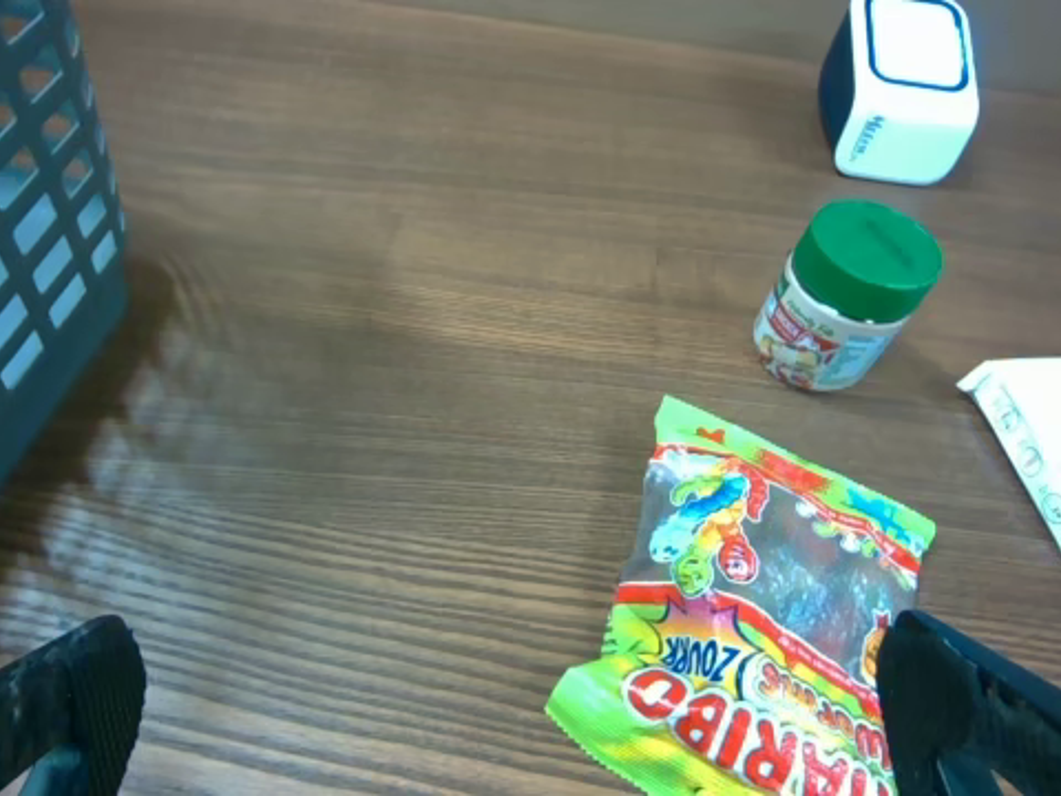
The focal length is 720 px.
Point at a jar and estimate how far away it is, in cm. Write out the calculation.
Pixel: (863, 266)
Opposite edges: (786, 382), (899, 213)
Span in pixels = √((899 − 786)² + (382 − 213)²) = 203 px
Physical span ≈ 10.1 cm
Distance from the camera = focal length × physical span ÷ span in pixels = 720 × 10.1 ÷ 203 = 35.8 cm
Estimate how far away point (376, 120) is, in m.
0.513
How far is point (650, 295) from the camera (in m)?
0.432
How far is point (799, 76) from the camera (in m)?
0.609
